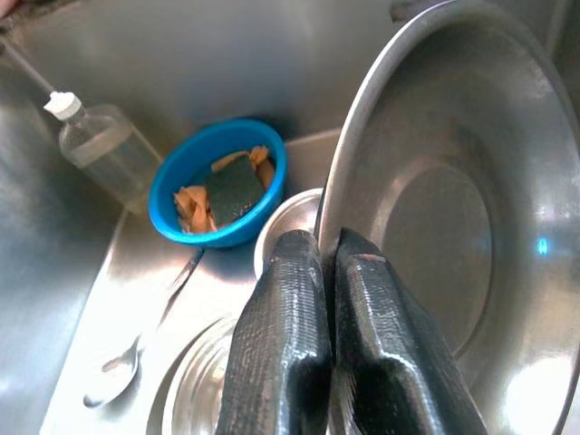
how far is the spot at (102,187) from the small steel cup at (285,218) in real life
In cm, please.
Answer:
23 centimeters
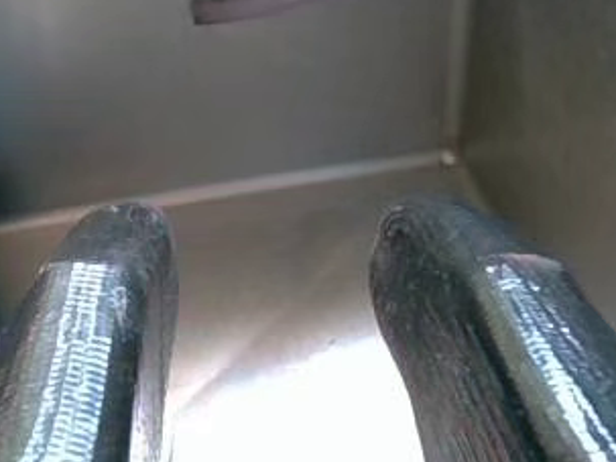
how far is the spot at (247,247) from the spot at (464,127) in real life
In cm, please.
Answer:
14 centimeters
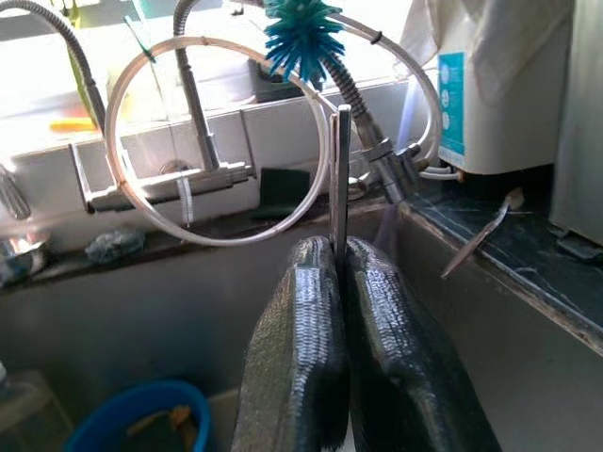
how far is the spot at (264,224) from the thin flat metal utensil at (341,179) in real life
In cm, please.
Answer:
36 centimeters
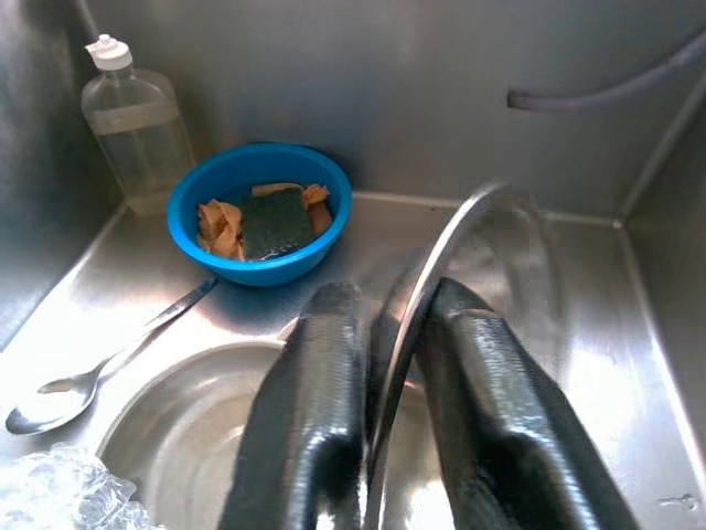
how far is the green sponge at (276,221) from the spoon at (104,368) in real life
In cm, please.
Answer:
18 centimeters
